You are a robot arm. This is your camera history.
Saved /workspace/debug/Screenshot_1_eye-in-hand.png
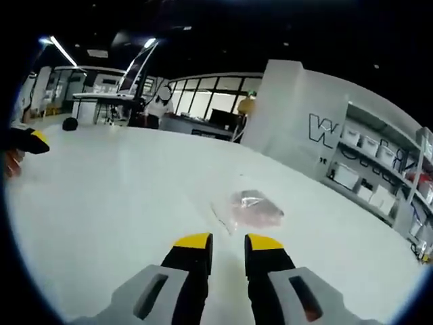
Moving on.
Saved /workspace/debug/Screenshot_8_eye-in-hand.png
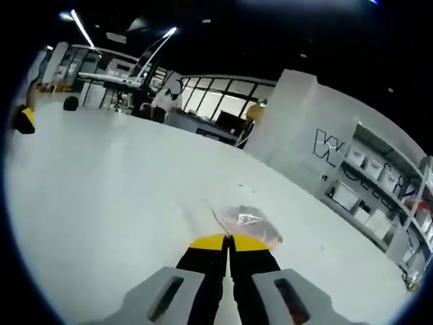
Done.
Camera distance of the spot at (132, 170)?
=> Around 0.18 meters.
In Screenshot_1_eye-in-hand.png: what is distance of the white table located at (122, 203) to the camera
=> Around 0.13 meters.
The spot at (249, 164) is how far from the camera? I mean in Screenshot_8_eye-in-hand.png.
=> Around 0.63 meters.
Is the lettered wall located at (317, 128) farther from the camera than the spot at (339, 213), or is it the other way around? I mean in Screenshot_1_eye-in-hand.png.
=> The lettered wall located at (317, 128).
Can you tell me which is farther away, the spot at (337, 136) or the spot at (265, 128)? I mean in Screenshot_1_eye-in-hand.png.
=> The spot at (265, 128).
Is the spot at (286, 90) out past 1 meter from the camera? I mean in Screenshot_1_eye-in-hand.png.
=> Yep.
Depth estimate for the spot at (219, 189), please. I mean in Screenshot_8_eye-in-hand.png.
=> Around 0.27 meters.
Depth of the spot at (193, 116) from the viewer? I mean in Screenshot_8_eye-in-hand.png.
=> Around 2.11 meters.
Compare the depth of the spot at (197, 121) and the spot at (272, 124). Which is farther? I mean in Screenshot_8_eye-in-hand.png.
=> The spot at (272, 124).
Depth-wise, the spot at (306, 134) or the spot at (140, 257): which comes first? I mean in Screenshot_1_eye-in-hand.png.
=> The spot at (140, 257).
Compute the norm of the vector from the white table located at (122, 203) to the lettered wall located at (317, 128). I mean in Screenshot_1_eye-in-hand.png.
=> Around 2.78 meters.
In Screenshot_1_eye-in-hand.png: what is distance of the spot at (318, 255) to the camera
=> Around 0.15 meters.
